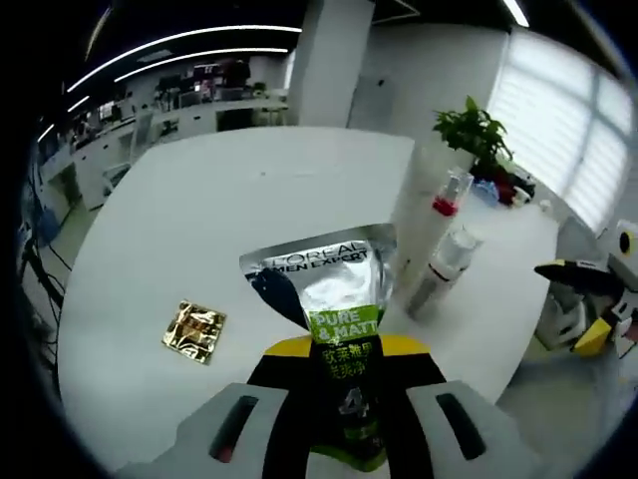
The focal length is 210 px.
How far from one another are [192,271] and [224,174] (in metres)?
0.310

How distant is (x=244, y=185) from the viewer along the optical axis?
0.409m

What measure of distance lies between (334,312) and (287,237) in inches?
8.96

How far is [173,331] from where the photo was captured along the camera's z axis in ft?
0.541

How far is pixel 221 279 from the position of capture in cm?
23.2

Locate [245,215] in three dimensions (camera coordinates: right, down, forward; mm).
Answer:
(-161, -53, 334)

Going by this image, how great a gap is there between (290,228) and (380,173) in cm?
37.7

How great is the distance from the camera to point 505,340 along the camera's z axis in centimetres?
22.3

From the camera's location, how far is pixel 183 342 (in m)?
0.161

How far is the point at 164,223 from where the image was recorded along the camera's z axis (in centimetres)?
28.0

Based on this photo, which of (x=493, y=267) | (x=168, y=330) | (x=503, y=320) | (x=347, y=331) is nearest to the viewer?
(x=347, y=331)

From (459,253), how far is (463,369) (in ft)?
0.490

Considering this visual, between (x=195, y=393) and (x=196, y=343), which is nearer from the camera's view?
(x=195, y=393)

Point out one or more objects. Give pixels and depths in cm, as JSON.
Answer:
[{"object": "table", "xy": [199, 221], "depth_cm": 30.2}]

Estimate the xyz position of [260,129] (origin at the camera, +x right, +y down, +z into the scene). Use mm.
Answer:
(-371, -551, 835)

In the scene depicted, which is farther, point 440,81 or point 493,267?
point 440,81

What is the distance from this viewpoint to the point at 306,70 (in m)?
1.824

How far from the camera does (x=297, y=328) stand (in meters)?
0.209
